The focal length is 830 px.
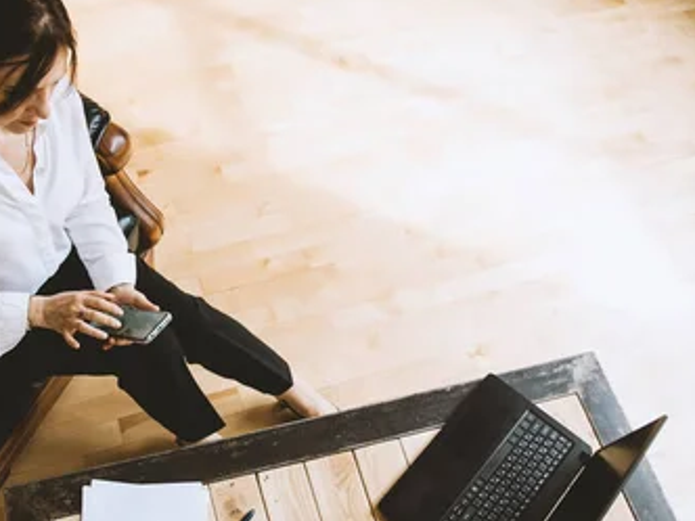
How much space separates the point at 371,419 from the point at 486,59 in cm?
176

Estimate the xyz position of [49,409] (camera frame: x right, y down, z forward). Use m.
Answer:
(-0.73, 0.36, 1.97)

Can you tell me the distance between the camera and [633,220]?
261 cm

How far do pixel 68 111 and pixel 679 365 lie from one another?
5.81 ft

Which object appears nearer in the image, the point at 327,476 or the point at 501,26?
the point at 327,476

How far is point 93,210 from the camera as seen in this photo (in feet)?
5.63

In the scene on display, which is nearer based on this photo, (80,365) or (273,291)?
(80,365)

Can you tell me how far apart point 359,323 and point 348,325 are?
31mm

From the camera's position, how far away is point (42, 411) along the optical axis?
1919 millimetres

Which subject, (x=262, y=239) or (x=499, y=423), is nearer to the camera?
(x=499, y=423)

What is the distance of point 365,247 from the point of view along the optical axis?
2445 millimetres

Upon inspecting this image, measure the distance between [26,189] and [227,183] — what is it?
3.36 ft

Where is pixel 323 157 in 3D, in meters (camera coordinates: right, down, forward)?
(-0.08, -0.32, 2.59)

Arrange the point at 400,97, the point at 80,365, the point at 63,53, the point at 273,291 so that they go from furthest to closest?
the point at 400,97 > the point at 273,291 > the point at 80,365 > the point at 63,53

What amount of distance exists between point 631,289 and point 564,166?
462mm

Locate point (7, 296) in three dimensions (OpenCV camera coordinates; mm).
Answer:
(-644, 67, 1532)

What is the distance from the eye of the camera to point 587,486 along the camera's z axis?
1.31 m

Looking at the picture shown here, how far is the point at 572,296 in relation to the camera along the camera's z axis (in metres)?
2.45

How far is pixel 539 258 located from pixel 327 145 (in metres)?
0.74

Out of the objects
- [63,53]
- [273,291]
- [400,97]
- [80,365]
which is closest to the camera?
[63,53]

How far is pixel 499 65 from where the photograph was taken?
9.44 ft

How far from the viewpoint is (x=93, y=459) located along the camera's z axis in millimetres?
2023

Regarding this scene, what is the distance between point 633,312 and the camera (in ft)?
8.03
